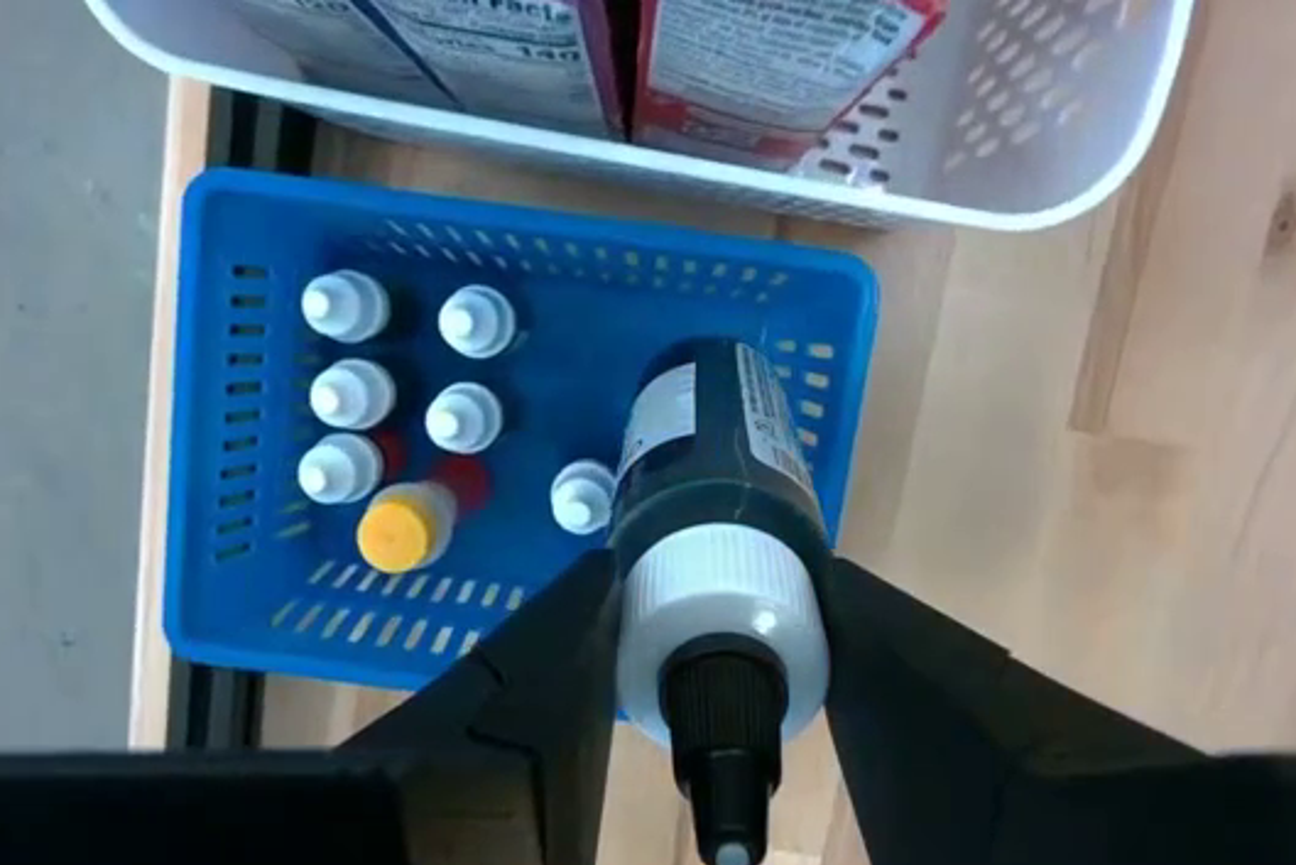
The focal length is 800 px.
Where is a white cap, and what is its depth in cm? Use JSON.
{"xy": [709, 589], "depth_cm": 9.5}
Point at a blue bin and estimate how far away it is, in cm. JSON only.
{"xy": [246, 390], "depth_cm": 19.4}
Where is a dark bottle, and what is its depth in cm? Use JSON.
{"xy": [706, 454], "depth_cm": 11.9}
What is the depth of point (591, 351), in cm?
22.8
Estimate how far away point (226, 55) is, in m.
0.14
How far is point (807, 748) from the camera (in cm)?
24.8
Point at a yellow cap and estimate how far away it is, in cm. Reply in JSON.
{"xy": [405, 525], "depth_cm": 17.1}
